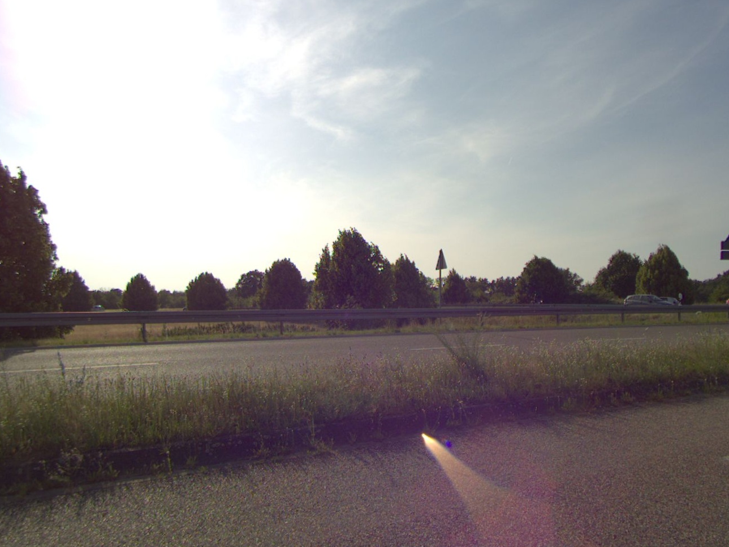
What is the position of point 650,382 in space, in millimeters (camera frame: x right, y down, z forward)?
(4042, 1490, 8136)

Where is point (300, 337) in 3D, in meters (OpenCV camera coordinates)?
(-1.66, 1.58, 14.17)

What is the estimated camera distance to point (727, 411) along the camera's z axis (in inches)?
271

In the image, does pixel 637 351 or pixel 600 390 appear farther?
pixel 637 351

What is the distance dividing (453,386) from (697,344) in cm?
611

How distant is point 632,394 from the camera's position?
7.83 meters

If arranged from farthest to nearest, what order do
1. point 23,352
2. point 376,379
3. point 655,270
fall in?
1. point 655,270
2. point 23,352
3. point 376,379

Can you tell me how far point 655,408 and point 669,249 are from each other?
7419cm

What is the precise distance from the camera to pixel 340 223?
98.2 feet

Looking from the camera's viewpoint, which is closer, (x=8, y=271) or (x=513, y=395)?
(x=513, y=395)

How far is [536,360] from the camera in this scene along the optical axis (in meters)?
7.79

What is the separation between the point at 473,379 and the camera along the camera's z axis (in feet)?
23.6

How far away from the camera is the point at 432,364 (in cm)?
701

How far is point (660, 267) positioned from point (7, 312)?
73275mm

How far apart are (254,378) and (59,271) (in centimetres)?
1508

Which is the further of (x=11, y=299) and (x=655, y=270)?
(x=655, y=270)

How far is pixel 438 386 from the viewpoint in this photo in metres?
6.66

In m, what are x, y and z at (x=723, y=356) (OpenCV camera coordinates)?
(6.23, 1.39, 10.10)

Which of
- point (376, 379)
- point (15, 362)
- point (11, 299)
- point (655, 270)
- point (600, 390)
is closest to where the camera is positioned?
point (376, 379)

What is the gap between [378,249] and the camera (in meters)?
30.1

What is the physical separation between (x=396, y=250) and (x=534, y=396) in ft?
113

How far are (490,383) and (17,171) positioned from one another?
638 inches

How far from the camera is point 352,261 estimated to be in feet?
92.4
